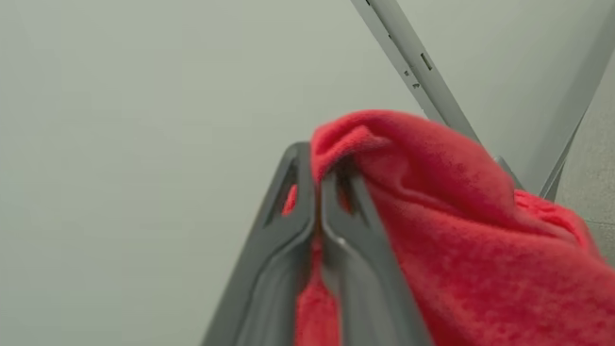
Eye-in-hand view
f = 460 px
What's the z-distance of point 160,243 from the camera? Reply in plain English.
Looks like 54.6 cm.

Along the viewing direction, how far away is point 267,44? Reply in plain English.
The depth is 61.9 cm.

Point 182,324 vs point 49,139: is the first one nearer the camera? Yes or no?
no

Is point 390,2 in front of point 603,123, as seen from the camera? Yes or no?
no

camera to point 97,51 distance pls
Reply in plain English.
That's 48.9 cm.

